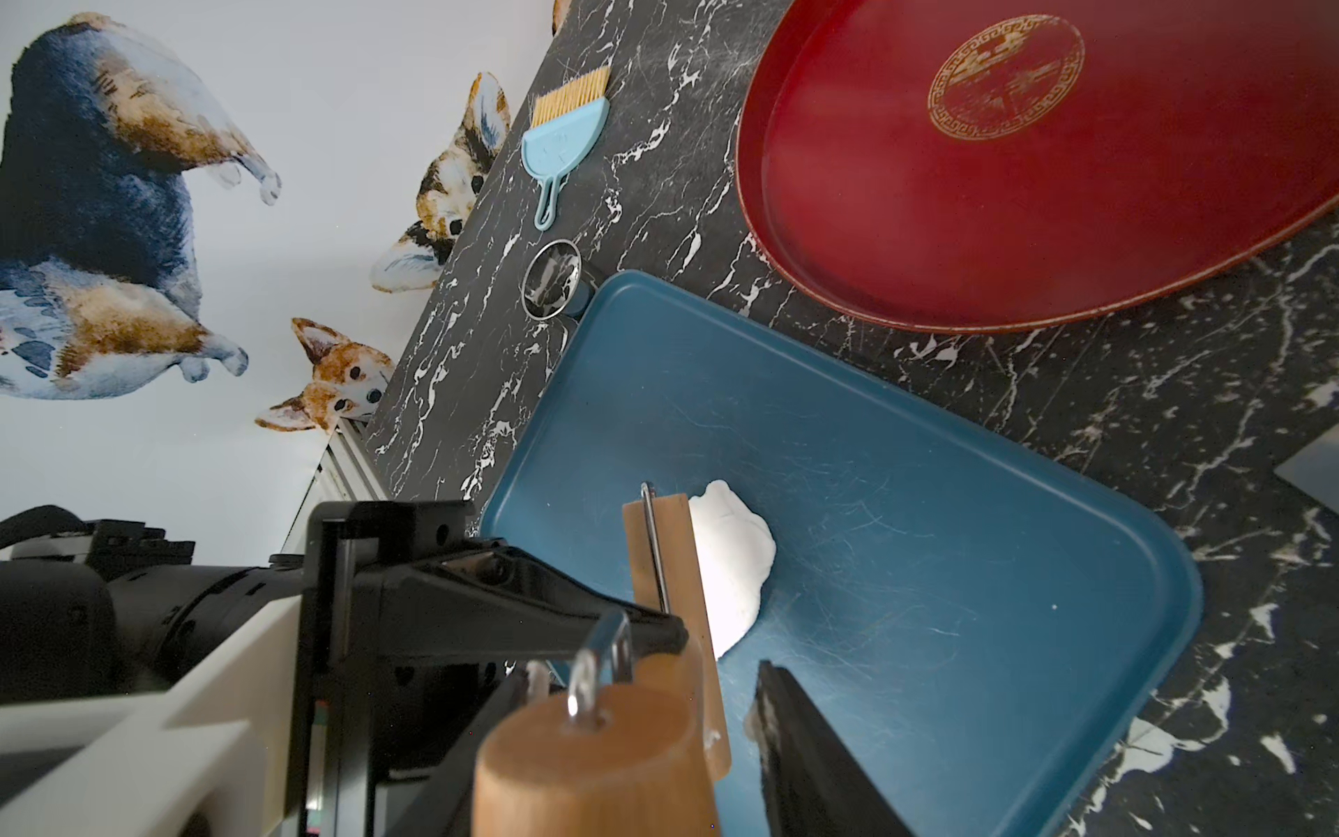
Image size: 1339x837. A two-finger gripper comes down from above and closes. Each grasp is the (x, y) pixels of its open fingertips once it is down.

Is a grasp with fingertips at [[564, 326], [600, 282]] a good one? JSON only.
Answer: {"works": true}

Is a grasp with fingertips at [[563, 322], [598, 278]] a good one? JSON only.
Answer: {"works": true}

